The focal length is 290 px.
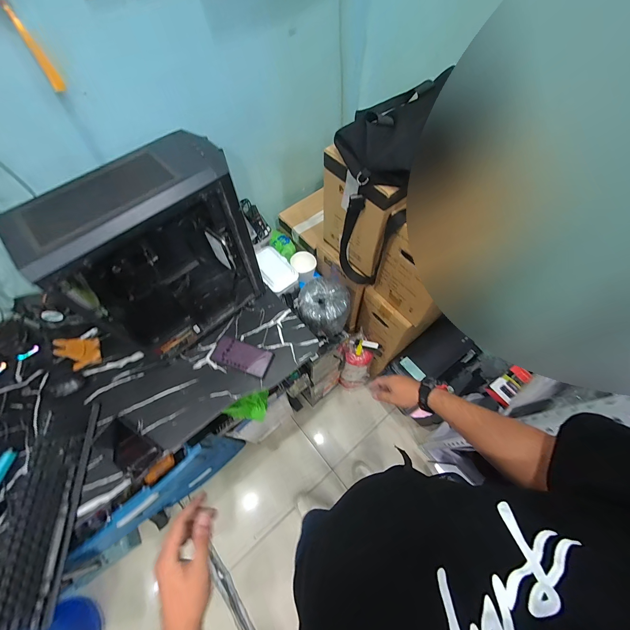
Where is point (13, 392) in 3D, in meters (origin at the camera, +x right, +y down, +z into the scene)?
(-0.821, 0.212, 0.779)

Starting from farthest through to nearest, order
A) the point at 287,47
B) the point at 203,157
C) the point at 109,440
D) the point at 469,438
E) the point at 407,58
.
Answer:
the point at 109,440
the point at 407,58
the point at 287,47
the point at 203,157
the point at 469,438

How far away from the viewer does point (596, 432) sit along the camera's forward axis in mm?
321

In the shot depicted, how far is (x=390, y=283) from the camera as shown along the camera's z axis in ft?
2.975

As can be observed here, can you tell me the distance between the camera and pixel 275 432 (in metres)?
1.466

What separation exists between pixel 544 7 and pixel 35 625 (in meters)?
1.553

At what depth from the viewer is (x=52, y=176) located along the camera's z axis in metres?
0.643

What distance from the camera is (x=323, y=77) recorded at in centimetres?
92.8

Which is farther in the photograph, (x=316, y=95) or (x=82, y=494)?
(x=316, y=95)

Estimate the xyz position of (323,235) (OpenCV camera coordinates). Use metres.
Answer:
(0.029, -0.285, 1.029)

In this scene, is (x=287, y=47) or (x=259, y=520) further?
(x=259, y=520)

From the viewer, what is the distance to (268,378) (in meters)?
0.787

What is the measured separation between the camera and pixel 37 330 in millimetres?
814

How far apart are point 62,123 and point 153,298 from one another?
42.3 centimetres

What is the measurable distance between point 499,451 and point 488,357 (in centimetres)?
102.4

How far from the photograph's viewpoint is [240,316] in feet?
2.880

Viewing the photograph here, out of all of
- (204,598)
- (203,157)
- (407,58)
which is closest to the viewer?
(204,598)

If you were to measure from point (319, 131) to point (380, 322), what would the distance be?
753 millimetres

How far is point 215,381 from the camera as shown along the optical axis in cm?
78.6

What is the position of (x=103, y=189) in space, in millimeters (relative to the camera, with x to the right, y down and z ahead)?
(-379, -225, 513)

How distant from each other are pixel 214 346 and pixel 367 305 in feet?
1.859

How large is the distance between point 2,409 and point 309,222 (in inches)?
41.62

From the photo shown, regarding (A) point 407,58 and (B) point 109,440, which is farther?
(B) point 109,440
